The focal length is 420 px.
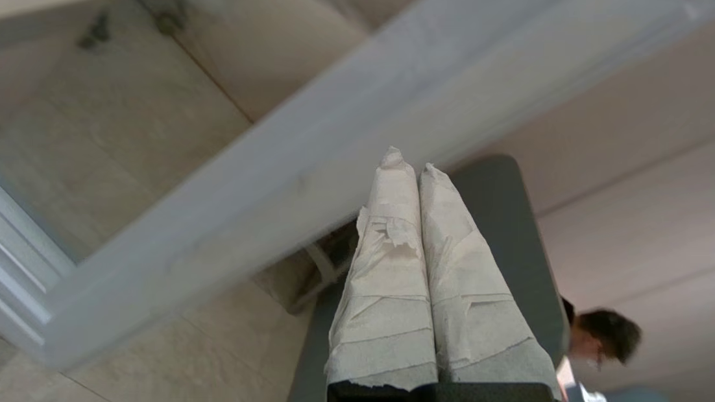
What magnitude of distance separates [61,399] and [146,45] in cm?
154.7

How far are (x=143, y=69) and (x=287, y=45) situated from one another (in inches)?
26.60

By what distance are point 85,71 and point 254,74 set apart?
80.8 cm

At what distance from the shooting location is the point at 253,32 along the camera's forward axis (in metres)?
2.140

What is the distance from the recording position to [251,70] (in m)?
2.268

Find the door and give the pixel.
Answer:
(327, 186)

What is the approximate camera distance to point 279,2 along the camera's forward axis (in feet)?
6.675

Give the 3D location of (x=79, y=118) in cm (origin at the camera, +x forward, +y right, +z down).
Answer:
(154.7, -98.6, -29.4)

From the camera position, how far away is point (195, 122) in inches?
81.79

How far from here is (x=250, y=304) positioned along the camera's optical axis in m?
1.754

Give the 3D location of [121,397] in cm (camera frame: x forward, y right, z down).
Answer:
(120.1, -65.9, 55.3)

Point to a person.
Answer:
(595, 349)

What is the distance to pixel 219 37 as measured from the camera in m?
2.176

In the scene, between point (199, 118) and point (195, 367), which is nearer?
point (195, 367)

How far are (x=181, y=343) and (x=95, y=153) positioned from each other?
0.739 m

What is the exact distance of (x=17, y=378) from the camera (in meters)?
1.056

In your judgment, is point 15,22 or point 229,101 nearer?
point 15,22

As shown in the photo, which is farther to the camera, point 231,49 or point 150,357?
point 231,49

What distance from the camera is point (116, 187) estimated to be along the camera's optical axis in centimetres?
154.7
